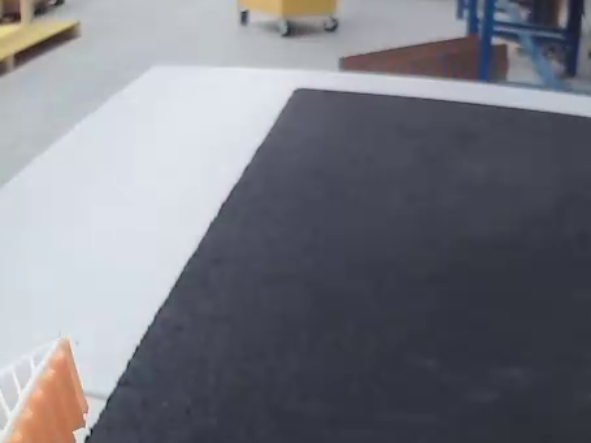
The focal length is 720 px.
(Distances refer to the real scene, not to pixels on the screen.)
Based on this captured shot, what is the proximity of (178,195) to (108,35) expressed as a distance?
4233 millimetres

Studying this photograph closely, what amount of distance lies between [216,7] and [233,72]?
14.835 ft

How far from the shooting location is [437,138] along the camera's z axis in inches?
31.21

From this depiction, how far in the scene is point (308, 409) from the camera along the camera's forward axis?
0.39 metres

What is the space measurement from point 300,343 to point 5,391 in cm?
34.8

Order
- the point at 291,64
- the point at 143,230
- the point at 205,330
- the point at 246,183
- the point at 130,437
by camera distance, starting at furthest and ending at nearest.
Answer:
the point at 291,64, the point at 246,183, the point at 143,230, the point at 205,330, the point at 130,437

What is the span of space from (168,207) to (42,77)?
340.9 centimetres

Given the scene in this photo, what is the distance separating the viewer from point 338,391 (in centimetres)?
40.9

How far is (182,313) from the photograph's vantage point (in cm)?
47.9

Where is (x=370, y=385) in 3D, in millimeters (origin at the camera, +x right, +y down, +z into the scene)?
(44, 96, 413)

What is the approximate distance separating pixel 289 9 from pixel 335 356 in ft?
13.51

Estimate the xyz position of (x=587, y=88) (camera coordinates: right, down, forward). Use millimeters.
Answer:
(1510, -704, 3434)

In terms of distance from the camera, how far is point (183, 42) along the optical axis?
14.000ft

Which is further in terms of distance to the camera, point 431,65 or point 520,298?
point 431,65

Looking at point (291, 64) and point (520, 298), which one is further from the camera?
point (291, 64)

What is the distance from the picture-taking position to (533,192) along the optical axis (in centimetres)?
66.2

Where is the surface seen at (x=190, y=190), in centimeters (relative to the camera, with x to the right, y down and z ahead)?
(-10.0, -3.0, 67.6)

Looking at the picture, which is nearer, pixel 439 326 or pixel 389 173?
pixel 439 326

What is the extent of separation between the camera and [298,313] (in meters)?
0.48

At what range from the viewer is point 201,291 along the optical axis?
50.5cm

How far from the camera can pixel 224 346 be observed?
0.45 m

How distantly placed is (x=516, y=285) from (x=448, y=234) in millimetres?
90

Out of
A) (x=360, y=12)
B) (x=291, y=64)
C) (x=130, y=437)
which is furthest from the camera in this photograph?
(x=360, y=12)
